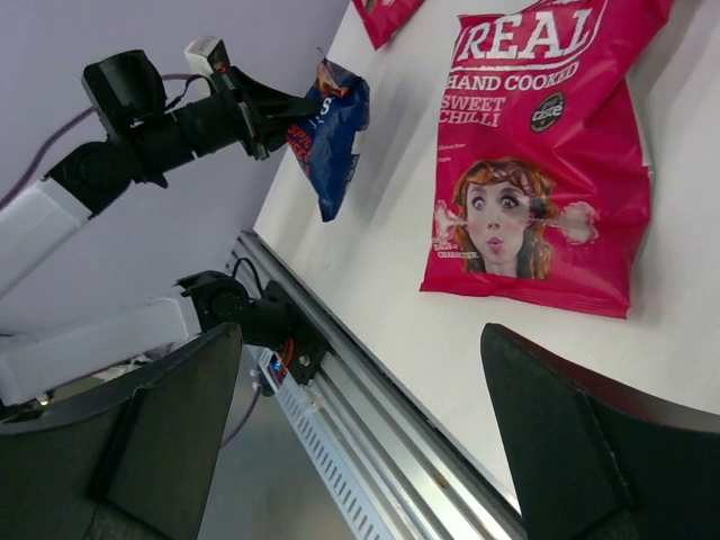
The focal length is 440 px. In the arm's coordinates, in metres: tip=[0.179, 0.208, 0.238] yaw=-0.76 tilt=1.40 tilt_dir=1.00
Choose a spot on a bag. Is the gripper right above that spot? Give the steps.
Bag: at (543, 185)
Going straight down, the gripper lands at: (617, 400)
Gap right in the picture ~ 0.001 m
Gap up in the picture ~ 0.149 m
Picture right, in the arm's axes = (cos(yaw), sin(yaw)) = (cos(-0.76), sin(-0.76)) = (0.725, -0.689)
Picture up, in the arm's axes = (-sin(yaw), cos(yaw)) = (0.689, 0.725)
Move = gap right * picture right + gap up * picture up = 0.001 * (0.725, -0.689) + 0.149 * (0.689, 0.725) = (0.103, 0.107) m
New position = tip + move = (0.179, 0.208) + (0.103, 0.107) = (0.282, 0.315) m
Distance to move = sqrt(0.103**2 + 0.107**2) = 0.149 m
Lined up (within 0.02 m)? 0.149 >= 0.02, so no
